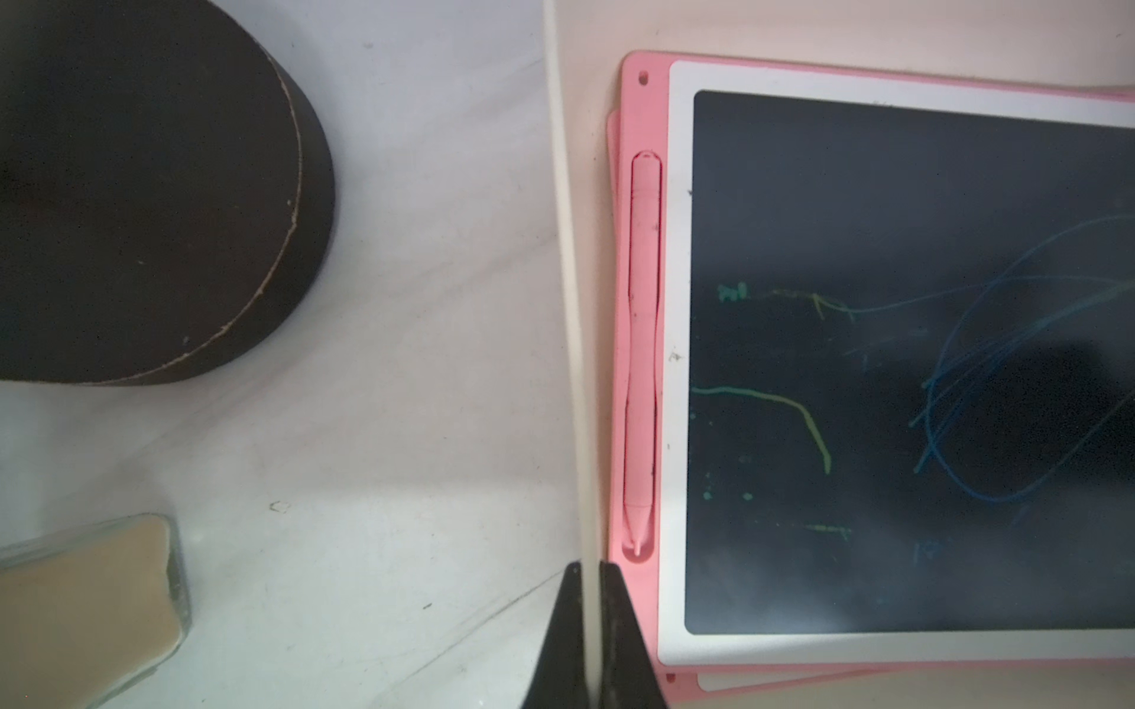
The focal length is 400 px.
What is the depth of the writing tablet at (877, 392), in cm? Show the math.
Actual size ≈ 18.0 cm
Edge pixels: (877, 74), (877, 663)
Size in the image = 663 - 74 = 589 px
Distance = focal length × actual size / size in the image = 400 × 18.0 / 589 = 12.2 cm
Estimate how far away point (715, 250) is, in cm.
12.5
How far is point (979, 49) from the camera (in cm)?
13.6
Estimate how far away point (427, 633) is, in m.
0.132
